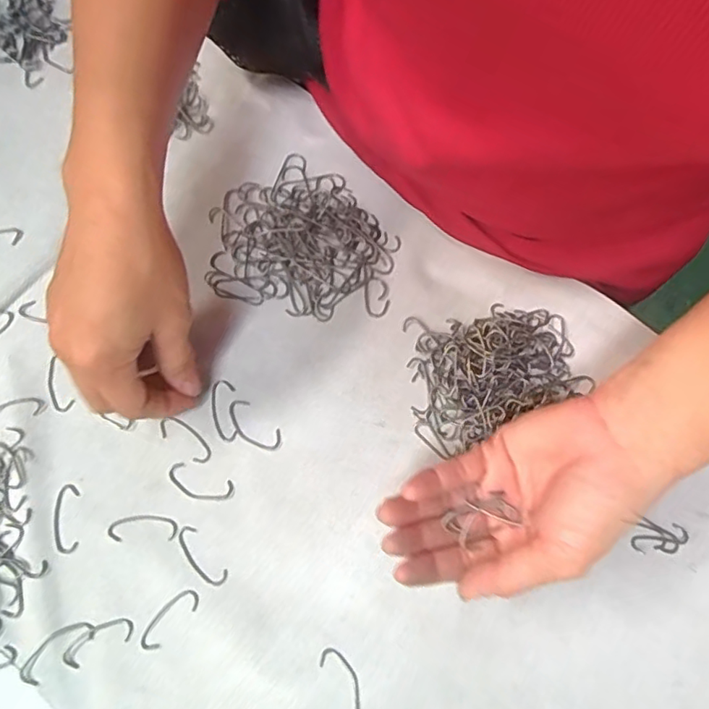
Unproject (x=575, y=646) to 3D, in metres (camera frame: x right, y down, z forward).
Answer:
(0.119, 0.157, 0.300)

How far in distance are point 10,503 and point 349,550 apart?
0.19 metres

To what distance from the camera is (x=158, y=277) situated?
10.32 inches

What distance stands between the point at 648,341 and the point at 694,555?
0.412 feet

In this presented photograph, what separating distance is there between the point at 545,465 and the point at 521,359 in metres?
0.09

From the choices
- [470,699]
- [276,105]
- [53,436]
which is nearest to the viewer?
[470,699]

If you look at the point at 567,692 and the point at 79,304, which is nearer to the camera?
the point at 79,304

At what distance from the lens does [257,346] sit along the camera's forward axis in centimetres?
34.8

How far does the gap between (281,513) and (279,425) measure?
0.165ft

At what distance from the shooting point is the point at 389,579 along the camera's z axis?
310 mm

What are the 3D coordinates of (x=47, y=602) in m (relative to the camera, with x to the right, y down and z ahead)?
(-0.167, 0.135, 0.303)

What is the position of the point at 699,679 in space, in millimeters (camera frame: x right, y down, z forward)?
(184, 173, 297)

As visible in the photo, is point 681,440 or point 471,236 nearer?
point 681,440

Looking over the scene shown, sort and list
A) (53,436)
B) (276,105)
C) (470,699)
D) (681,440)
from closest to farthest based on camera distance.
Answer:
(681,440)
(470,699)
(53,436)
(276,105)

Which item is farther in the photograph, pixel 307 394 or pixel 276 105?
pixel 276 105

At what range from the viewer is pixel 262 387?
340mm

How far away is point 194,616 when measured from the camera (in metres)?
0.30

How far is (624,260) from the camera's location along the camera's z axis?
13.34 inches

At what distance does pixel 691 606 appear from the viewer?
0.31 m

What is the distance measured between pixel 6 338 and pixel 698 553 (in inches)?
16.95

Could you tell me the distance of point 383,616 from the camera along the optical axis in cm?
30.5

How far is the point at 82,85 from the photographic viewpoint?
258 millimetres

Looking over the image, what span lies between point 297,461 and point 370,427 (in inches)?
1.88
